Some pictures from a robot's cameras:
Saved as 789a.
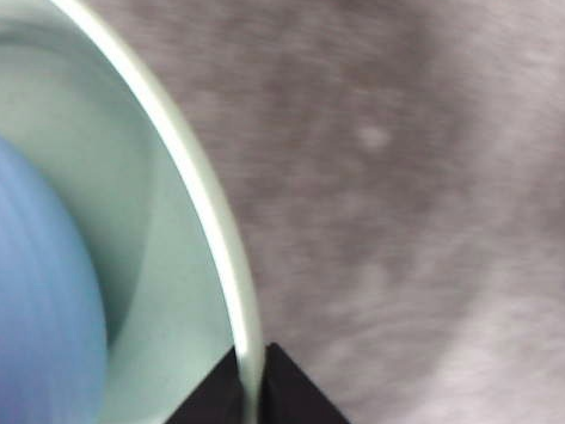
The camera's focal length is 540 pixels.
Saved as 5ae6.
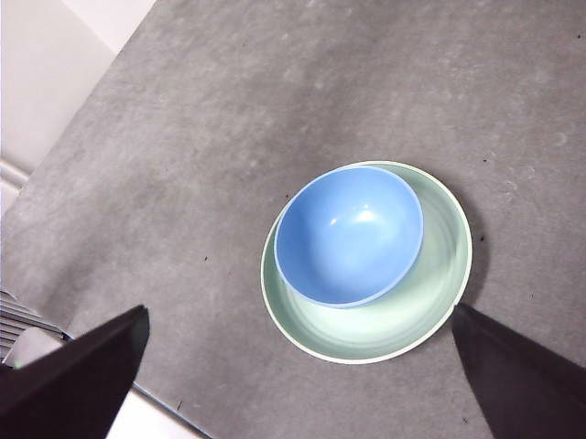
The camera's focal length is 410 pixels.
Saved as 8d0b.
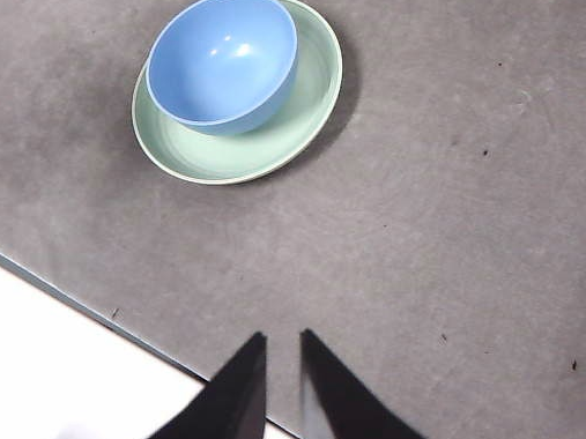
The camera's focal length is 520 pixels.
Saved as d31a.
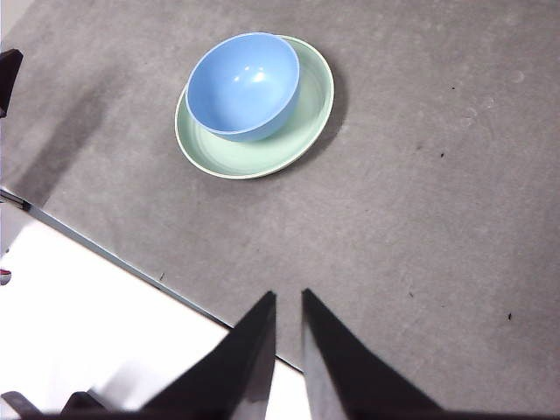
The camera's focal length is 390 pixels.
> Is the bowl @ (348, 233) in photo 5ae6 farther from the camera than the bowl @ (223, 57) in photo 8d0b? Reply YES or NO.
NO
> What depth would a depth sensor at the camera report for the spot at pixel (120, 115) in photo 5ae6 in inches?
28.2 in
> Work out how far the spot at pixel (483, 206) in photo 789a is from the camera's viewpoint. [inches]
5.7 in
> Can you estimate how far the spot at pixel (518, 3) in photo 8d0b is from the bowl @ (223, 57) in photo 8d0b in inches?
10.3 in
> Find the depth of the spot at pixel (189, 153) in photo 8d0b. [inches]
18.7 in
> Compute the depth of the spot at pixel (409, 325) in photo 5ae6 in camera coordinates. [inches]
13.8 in
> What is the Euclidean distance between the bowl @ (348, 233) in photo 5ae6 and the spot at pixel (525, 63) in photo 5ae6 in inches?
10.0 in
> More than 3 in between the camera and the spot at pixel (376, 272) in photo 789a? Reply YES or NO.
YES
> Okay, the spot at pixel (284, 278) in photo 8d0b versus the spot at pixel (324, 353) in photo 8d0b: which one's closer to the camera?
the spot at pixel (324, 353) in photo 8d0b
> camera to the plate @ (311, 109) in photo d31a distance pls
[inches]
18.0 in
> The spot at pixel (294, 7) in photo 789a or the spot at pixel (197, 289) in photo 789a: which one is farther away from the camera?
the spot at pixel (294, 7) in photo 789a
